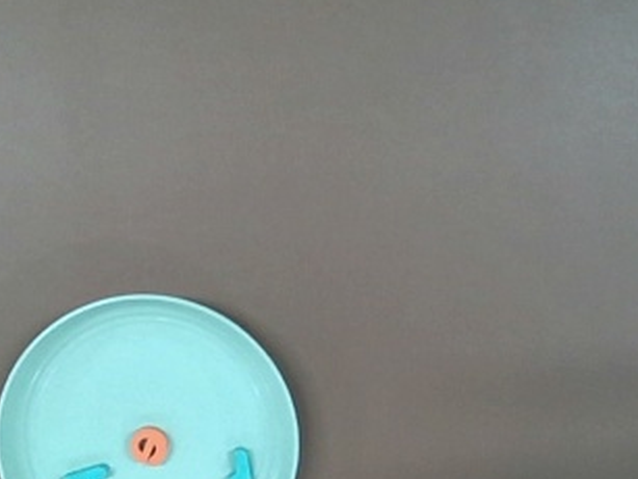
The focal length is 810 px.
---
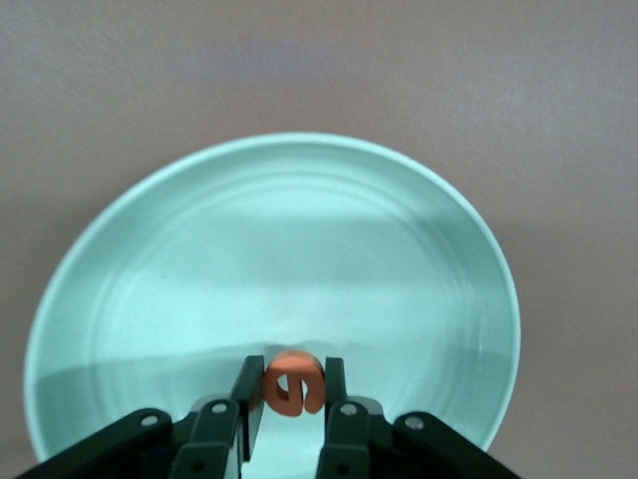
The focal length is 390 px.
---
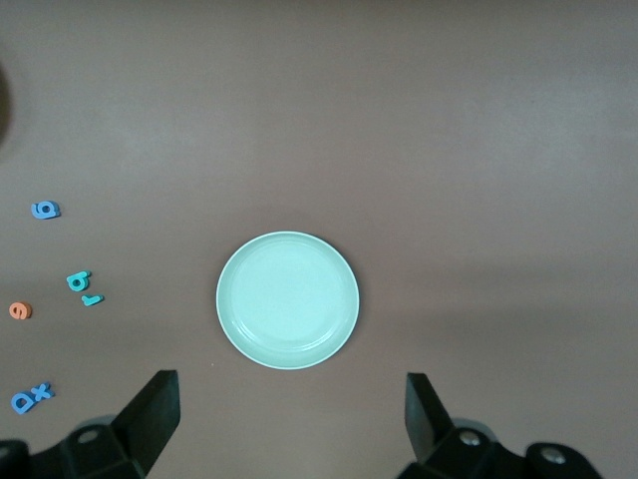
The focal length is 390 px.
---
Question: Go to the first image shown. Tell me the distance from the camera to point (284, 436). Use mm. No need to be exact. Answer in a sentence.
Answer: From where the picture was taken, point (284, 436) is about 517 mm away.

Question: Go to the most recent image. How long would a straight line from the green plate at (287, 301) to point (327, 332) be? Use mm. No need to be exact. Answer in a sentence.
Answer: The Euclidean distance from the green plate at (287, 301) to point (327, 332) measures 73 mm.

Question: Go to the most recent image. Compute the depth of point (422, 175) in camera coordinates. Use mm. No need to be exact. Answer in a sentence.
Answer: Point (422, 175) is at a depth of 532 mm.

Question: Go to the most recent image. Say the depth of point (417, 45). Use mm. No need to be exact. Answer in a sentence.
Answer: Point (417, 45) appears at a camera distance of 509 mm.

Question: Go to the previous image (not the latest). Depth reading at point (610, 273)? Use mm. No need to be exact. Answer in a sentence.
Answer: The depth at point (610, 273) is 209 mm.

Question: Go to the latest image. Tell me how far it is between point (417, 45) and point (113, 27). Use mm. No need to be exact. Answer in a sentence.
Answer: In the real scene, point (417, 45) and point (113, 27) are separated by 408 mm, point to point.

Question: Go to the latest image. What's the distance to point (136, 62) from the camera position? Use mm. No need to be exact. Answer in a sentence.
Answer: The distance from the camera to point (136, 62) is 518 mm.

